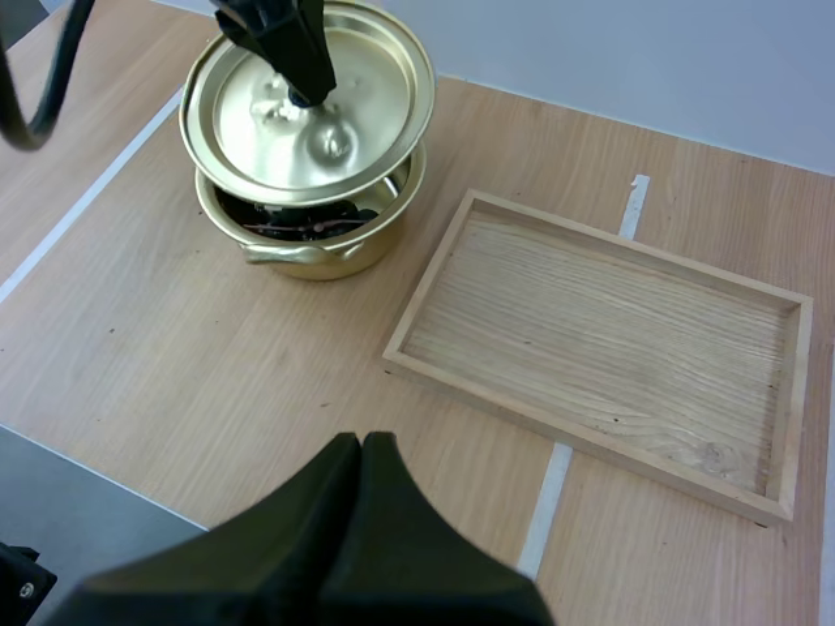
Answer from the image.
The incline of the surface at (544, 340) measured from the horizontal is 1°.
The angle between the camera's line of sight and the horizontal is 62°.
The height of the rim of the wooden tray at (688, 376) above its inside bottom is 16mm.
